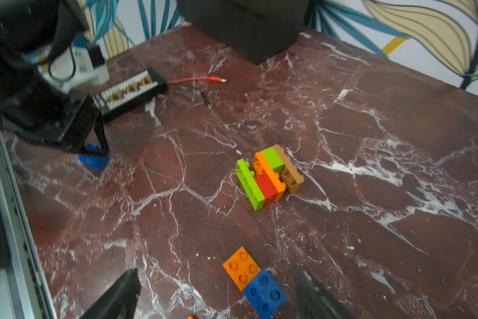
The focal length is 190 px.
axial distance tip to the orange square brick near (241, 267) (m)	0.092
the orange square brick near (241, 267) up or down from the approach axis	down
